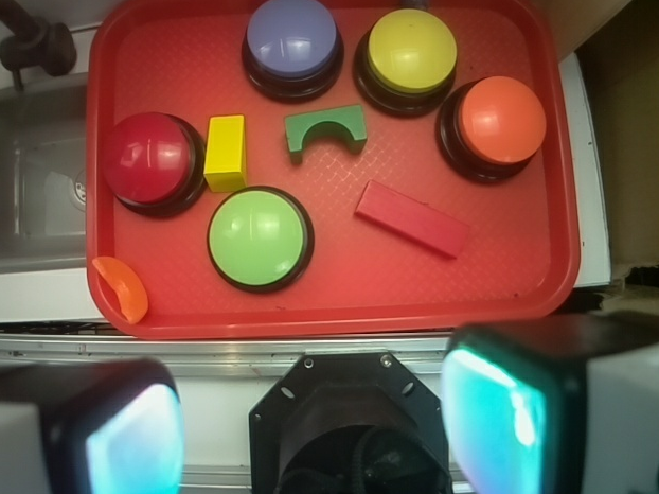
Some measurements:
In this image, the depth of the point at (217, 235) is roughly 258 mm.
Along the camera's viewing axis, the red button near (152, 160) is 257 mm out.
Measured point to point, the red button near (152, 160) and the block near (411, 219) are 206 mm apart.
